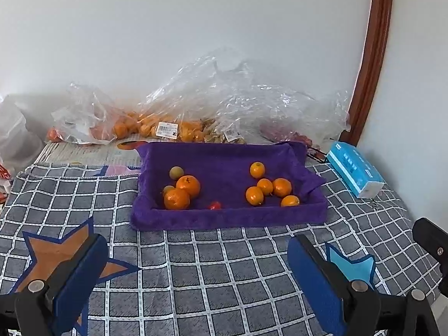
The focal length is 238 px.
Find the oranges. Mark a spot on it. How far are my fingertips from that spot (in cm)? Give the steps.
Where the fingertips would meet: pixel (197, 233), depth: about 13.1 cm
Oranges: pixel (188, 186), depth: about 40.1 cm
Ahead = object depth - fingertip depth = 40.1 - 13.1 = 27.0 cm
Right of the fingertips: about -1.5 cm
Down from the fingertips: about -0.8 cm
Total distance = sqrt(ahead^2 + right^2 + down^2) = sqrt(27.0^2 + (-1.5)^2 + (-0.8)^2) = 27.1 cm
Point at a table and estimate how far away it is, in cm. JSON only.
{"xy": [202, 289], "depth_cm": 28.2}
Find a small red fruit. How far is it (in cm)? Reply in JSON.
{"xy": [214, 205], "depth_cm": 38.8}
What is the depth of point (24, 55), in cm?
49.2
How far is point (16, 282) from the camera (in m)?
0.229
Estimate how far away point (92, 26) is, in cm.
49.3
